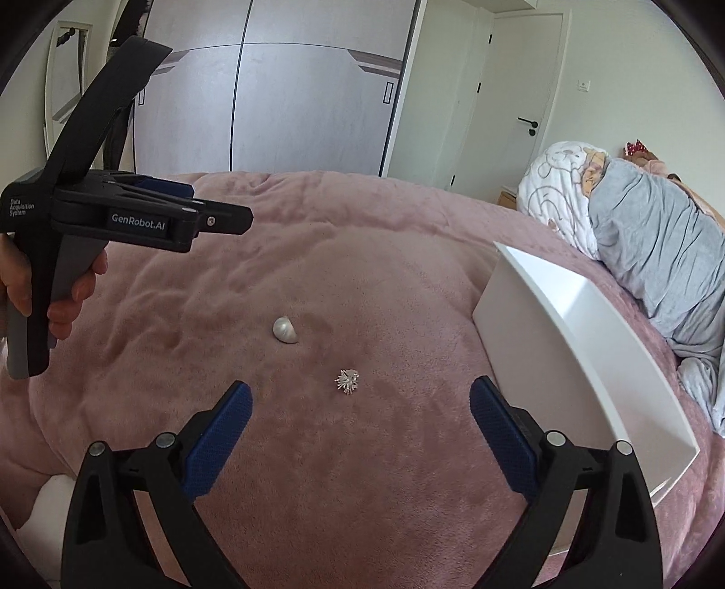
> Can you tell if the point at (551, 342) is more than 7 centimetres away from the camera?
yes
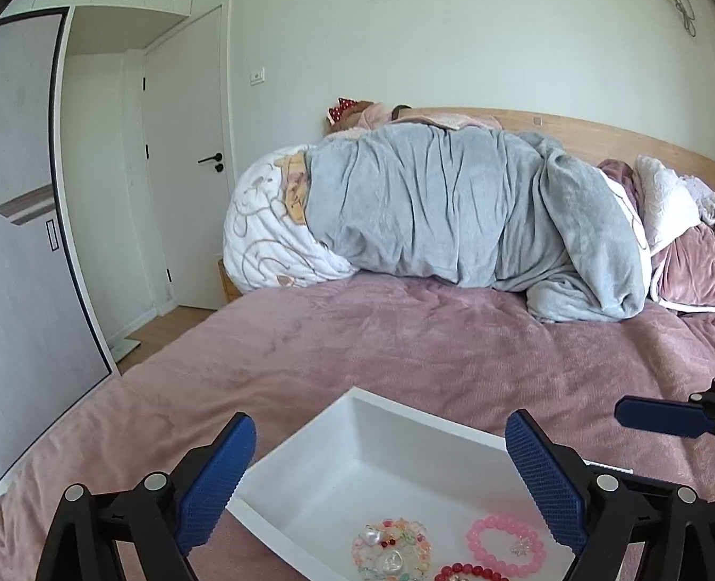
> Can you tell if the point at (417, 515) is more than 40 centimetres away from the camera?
no
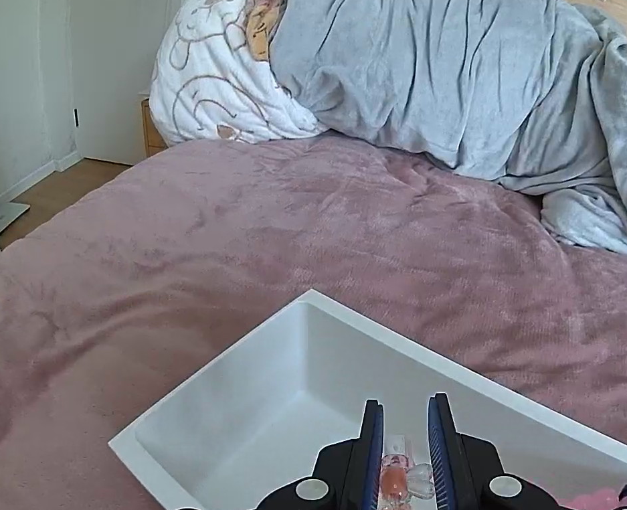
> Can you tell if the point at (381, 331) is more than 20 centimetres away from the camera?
yes
